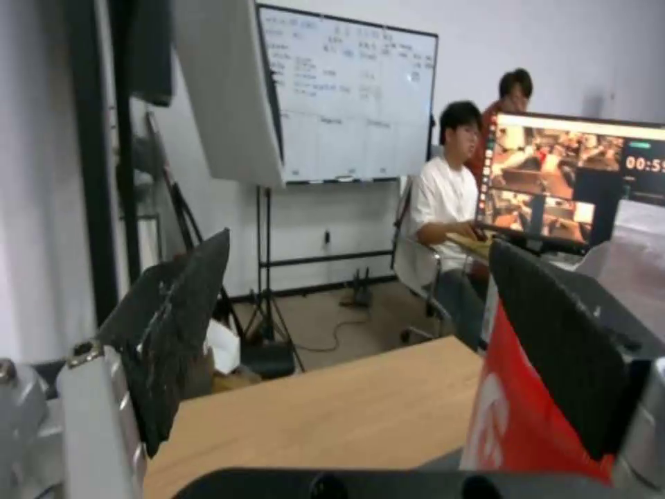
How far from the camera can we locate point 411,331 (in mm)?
2880

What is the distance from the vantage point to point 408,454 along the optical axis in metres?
0.54

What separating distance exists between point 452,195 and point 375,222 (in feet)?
4.47

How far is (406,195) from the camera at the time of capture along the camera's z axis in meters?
2.27

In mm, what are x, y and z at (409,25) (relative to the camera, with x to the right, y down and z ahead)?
(709, -1572, 3103)

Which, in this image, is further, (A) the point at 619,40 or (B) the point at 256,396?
(A) the point at 619,40

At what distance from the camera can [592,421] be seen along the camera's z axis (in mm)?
80

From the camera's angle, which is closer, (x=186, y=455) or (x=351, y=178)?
(x=186, y=455)

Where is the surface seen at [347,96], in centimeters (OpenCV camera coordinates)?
(13.0, -101.8, 293.7)

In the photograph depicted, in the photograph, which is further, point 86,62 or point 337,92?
point 337,92

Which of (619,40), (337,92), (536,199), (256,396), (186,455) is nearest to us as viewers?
(186,455)

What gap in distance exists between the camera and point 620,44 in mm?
4057

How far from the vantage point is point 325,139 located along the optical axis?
2946 mm

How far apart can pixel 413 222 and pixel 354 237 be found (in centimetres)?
134.3

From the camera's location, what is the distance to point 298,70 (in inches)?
107.15

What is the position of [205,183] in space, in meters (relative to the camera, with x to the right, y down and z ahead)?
(-1.038, -0.420, 2.737)

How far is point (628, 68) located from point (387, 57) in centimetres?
345.8

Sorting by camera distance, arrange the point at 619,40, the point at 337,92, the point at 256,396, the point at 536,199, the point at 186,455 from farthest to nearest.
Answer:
1. the point at 619,40
2. the point at 337,92
3. the point at 536,199
4. the point at 256,396
5. the point at 186,455

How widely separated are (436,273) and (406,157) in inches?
62.45

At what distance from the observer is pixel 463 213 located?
7.267 ft

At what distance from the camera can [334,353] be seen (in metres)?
2.59

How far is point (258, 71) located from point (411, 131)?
7.318 ft

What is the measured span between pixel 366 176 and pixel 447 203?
3.704ft
